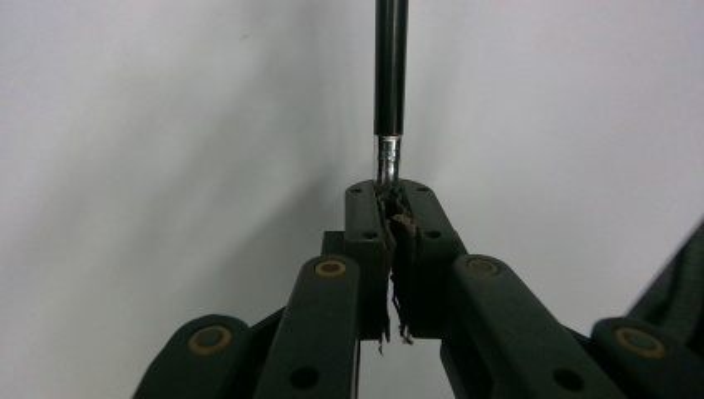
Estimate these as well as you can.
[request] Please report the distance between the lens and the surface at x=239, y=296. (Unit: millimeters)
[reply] The surface at x=239, y=296 is at a depth of 136 millimeters.
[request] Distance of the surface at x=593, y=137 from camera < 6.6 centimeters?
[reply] No.
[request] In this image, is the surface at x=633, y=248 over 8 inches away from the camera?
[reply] No.
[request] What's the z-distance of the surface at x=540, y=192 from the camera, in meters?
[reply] The surface at x=540, y=192 appears at a camera distance of 0.14 meters.
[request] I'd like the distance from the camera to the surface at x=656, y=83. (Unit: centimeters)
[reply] Looking through the camera, the surface at x=656, y=83 is about 13 centimeters away.
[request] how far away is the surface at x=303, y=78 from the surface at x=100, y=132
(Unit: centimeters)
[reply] The actual distance between the surface at x=100, y=132 and the surface at x=303, y=78 is close to 8 centimeters.
